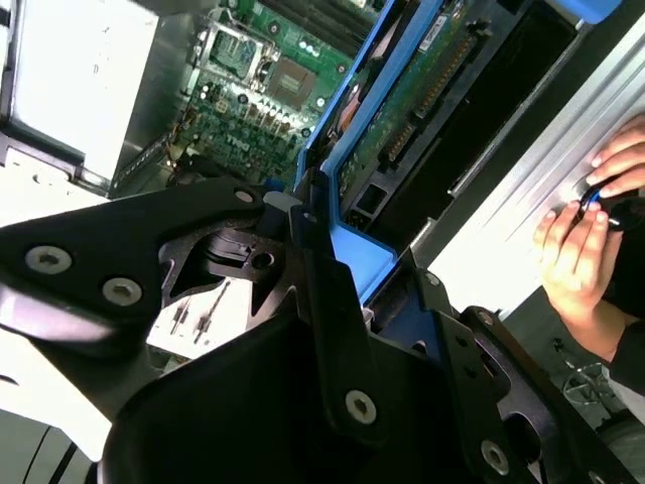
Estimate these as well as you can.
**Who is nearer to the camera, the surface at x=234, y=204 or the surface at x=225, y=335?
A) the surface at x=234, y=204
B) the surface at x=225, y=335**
A)

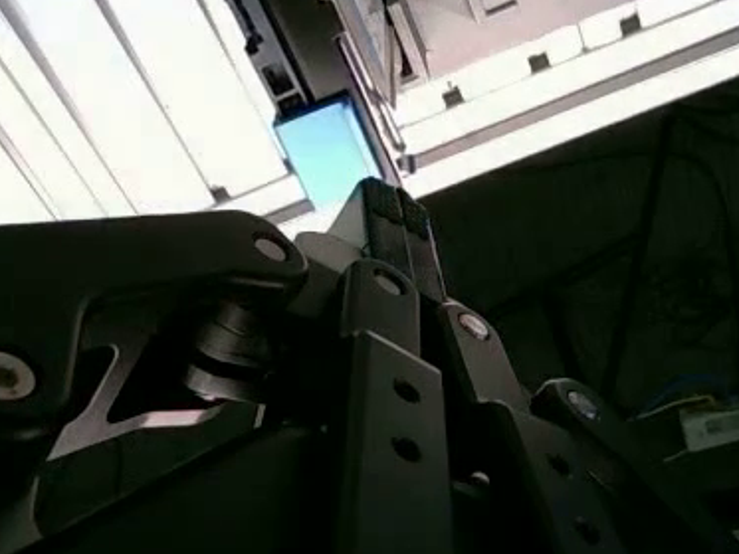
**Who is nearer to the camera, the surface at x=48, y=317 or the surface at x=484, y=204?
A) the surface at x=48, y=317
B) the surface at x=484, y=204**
A)

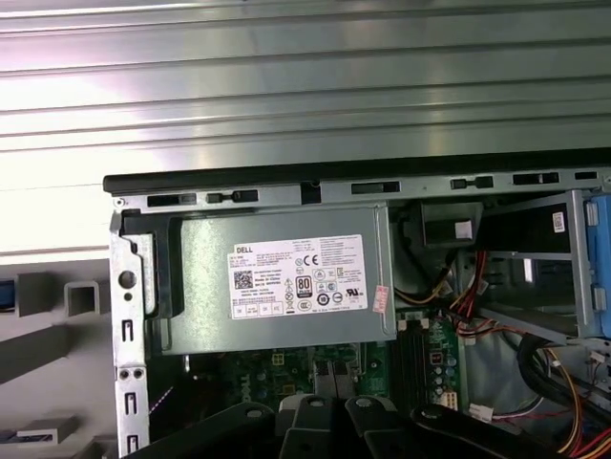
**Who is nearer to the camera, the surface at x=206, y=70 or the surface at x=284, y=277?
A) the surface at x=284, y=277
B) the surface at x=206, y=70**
A)

